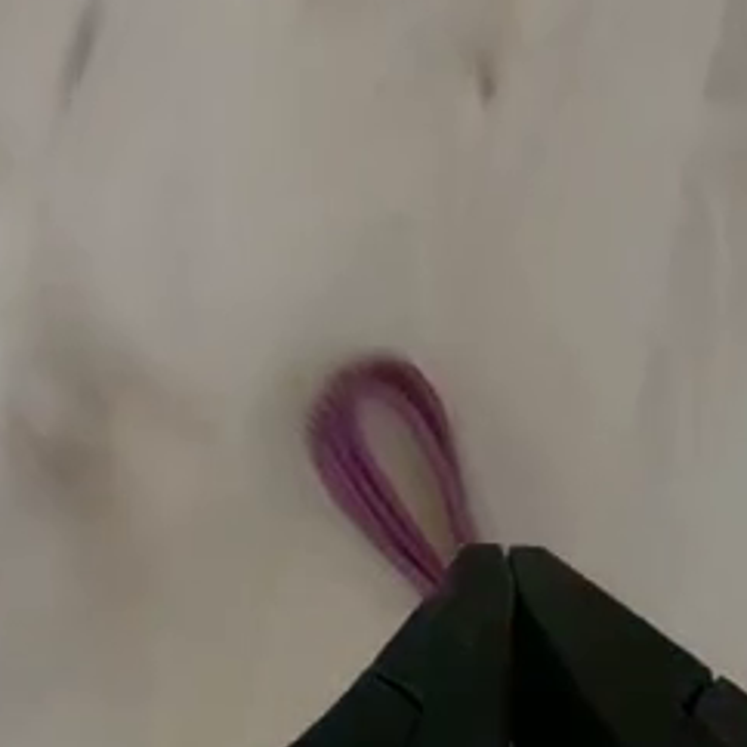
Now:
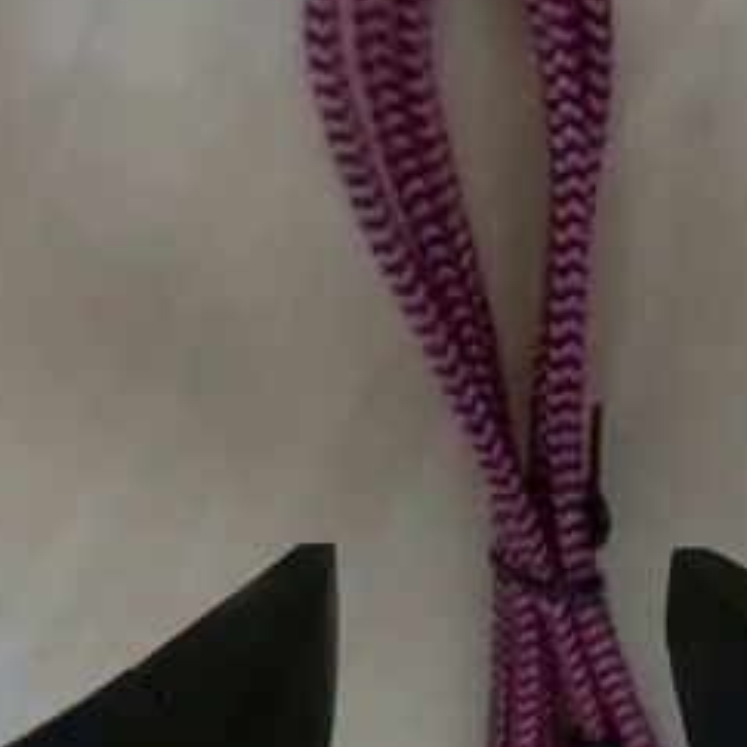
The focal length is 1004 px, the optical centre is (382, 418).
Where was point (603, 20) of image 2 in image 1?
[446, 410]
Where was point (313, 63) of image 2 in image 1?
[316, 475]
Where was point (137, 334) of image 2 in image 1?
[263, 640]
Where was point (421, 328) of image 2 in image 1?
[412, 583]
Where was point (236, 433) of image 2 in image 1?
[331, 674]
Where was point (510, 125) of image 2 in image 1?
[419, 469]
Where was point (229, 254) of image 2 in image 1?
[300, 580]
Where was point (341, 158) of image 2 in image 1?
[344, 515]
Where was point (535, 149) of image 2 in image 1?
[435, 477]
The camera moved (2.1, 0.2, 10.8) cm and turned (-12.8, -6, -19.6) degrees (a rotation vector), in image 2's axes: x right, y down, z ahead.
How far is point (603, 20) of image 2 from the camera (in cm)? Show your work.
In image 1: (446, 410)
Lens distortion: small
With the camera's turn undone = (446, 410) rotated by (12.8, 6, 19.6) degrees = (592, 226)
Shift in y = 226 - 20 = 206 px
Pixels from centre = 226 - 418 = -192 px
Depth = (focal length * move down - pixels from centre * move ahead) / shift = (1004 * 0.2 - (-192) * 10.8) / 206 = (200.8 - (-2073.6)) / 206 = 2274.4 / 206 = 11.0 cm
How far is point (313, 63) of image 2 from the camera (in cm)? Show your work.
In image 1: (316, 475)
Lens distortion: small
With the camera's turn undone = (316, 475) rotated by (12.8, 6, 19.6) degrees = (442, 246)
Shift in y = 246 - 63 = 183 px
Pixels from centre = 246 - 418 = -172 px
Depth = (focal length * move down - pixels from centre * move ahead) / shift = (1004 * 0.2 - (-172) * 10.8) / 183 = (200.8 - (-1857.6)) / 183 = 2058.4 / 183 = 11.2 cm
